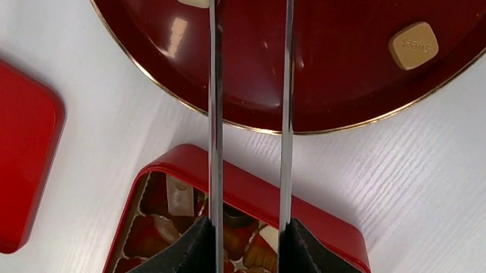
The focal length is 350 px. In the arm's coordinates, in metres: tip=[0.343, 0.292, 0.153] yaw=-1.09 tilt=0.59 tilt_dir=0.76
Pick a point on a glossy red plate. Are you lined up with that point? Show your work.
Glossy red plate: pixel (353, 6)
Going straight down, the gripper lands at: (282, 151)
Error right in the image ≈ 0.045 m
Error up in the image ≈ 0.102 m
Image right, in the arm's axes = (cos(yaw), sin(yaw)) = (cos(-1.09), sin(-1.09)) = (0.462, -0.887)
Image up, in the arm's axes = (-sin(yaw), cos(yaw)) = (0.887, 0.462)
Move = error right * image right + error up * image up = 0.045 * (0.462, -0.887) + 0.102 * (0.887, 0.462) = (0.111, 0.007) m
New position = tip + move = (0.343, 0.292) + (0.111, 0.007) = (0.454, 0.299) m
Length of the move = sqrt(0.111^2 + 0.007^2) = 0.111 m
Lined up (within 0.02 m)? 0.111 >= 0.02, so no
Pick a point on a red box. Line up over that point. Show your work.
Red box: pixel (251, 195)
Going straight down, the gripper lands at: (282, 151)
Error right in the image ≈ -0.018 m
Error up in the image ≈ -0.026 m
Image right, in the arm's axes = (cos(yaw), sin(yaw)) = (cos(-1.09), sin(-1.09)) = (0.462, -0.887)
Image up, in the arm's axes = (-sin(yaw), cos(yaw)) = (0.887, 0.462)
Move = error right * image right + error up * image up = -0.018 * (0.462, -0.887) + (-0.026) * (0.887, 0.462) = (-0.031, 0.004) m
New position = tip + move = (0.343, 0.292) + (-0.031, 0.004) = (0.312, 0.296) m
Length of the move = sqrt((-0.031)^2 + 0.004^2) = 0.031 m
Lined up already (within 0.02 m)? 0.031 >= 0.02, so no
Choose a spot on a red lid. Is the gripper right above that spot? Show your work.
Red lid: pixel (15, 116)
Going straight down, the gripper lands at: (282, 151)
Error right in the image ≈ -0.234 m
Error up in the image ≈ 0.021 m
Image right, in the arm's axes = (cos(yaw), sin(yaw)) = (cos(-1.09), sin(-1.09)) = (0.462, -0.887)
Image up, in the arm's axes = (-sin(yaw), cos(yaw)) = (0.887, 0.462)
Move = error right * image right + error up * image up = -0.234 * (0.462, -0.887) + 0.021 * (0.887, 0.462) = (-0.089, 0.217) m
New position = tip + move = (0.343, 0.292) + (-0.089, 0.217) = (0.254, 0.509) m
Length of the move = sqrt((-0.089)^2 + 0.217^2) = 0.235 m
Lined up (within 0.02 m)? 0.235 >= 0.02, so no
